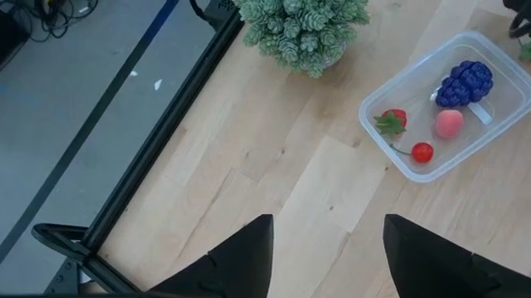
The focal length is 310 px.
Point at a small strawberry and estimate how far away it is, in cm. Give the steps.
Position in the image: (391, 121)
Edges: (388, 110), (394, 135)
Apparent size = sqrt((394 - 388)^2 + (135 - 110)^2) = 26 px
Real size: about 3.2 cm
Depth = focal length * real size / apparent size = 310 * 3.2 / 26 = 38.2 cm
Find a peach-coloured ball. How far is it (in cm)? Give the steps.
Position in the image: (449, 120)
Edges: (448, 110), (448, 138)
Apparent size = 138 - 110 = 28 px
Real size: about 3.4 cm
Depth = focal length * real size / apparent size = 310 * 3.4 / 28 = 37.6 cm
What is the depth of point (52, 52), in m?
1.769
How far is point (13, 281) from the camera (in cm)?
146.8
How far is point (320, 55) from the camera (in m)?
0.362
